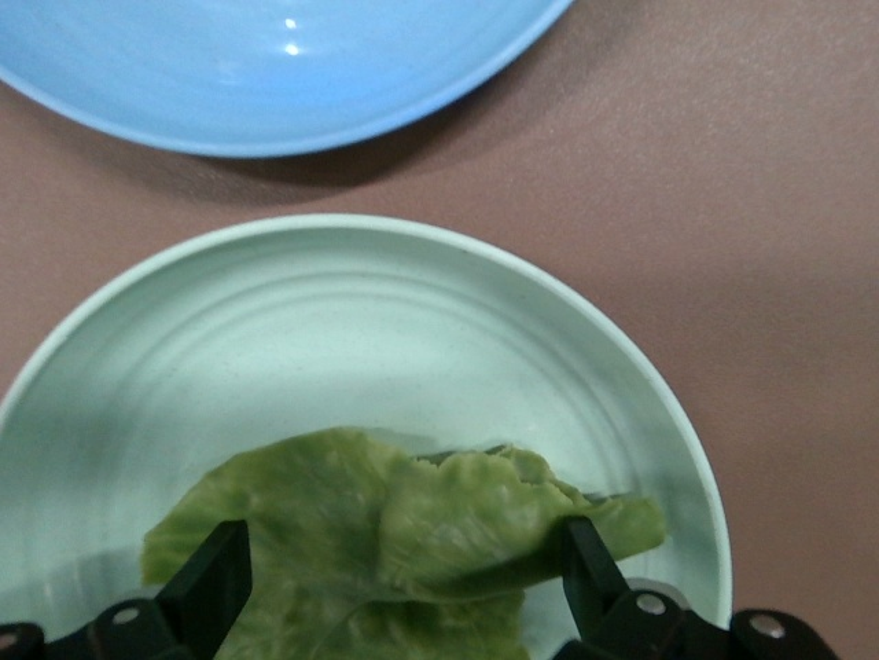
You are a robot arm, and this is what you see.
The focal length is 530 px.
TCP delta to the mint plate @ (x=342, y=296): 1.6 centimeters to the left / 7.1 centimeters up / 1.3 centimeters back
claw tip to the crinkled green lettuce @ (x=398, y=530) distance: 3.0 centimeters
